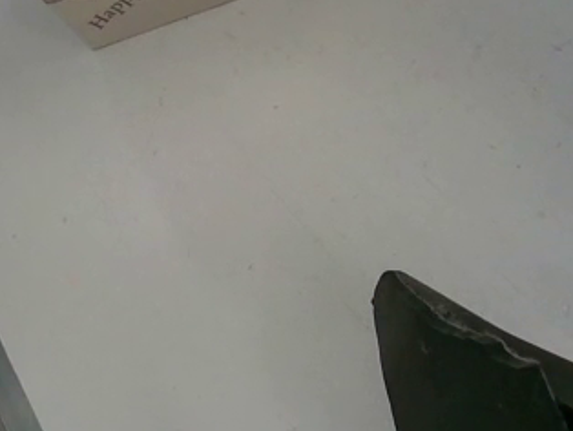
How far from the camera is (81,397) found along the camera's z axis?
348 mm

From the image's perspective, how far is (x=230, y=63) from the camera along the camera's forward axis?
1.298 feet

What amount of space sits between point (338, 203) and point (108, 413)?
14.9 cm

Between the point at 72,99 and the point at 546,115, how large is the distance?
0.898 feet

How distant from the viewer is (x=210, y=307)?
0.34 m

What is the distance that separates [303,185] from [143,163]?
10.0 centimetres

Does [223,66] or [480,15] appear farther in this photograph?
[223,66]

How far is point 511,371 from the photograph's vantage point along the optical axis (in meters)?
0.10

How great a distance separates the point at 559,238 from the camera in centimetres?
29.2

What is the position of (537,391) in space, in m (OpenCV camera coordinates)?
(0.029, 0.021, 0.089)

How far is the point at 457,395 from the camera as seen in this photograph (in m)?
0.11

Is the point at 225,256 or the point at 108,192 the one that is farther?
the point at 108,192

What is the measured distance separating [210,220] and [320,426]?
0.382 ft

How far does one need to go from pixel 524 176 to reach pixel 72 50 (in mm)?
294

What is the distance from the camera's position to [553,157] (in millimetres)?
306

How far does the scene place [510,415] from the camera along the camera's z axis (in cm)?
9.2

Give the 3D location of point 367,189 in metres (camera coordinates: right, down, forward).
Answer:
(0.036, -0.012, 0.333)

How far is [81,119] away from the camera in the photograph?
0.43m

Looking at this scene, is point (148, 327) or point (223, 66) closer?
point (148, 327)

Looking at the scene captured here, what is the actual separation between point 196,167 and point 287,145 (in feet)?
0.17

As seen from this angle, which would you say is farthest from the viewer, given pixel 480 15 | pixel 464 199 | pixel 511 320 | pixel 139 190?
pixel 139 190

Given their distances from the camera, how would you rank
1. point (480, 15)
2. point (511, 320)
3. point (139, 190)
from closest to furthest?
point (511, 320), point (480, 15), point (139, 190)

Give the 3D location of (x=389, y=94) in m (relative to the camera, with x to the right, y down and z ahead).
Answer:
(0.048, -0.058, 0.349)
